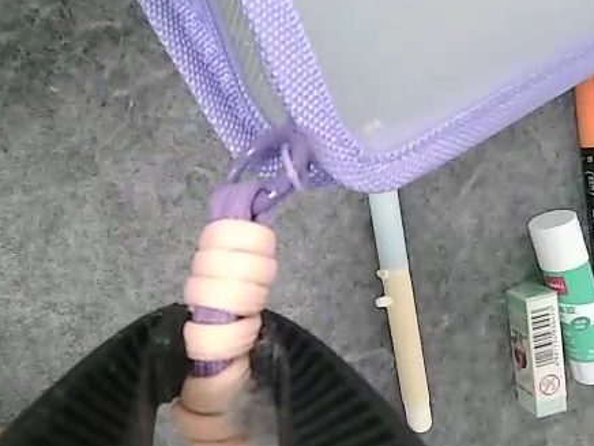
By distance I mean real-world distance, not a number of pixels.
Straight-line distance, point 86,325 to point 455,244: 16.6 centimeters.
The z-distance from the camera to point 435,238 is 27.9 centimeters.
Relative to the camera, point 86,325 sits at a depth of 25.4 centimeters.
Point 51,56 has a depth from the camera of 23.3 centimeters.
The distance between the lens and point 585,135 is 27.5 centimeters.
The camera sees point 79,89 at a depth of 23.7 centimeters.
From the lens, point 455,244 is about 28.1 centimeters away.
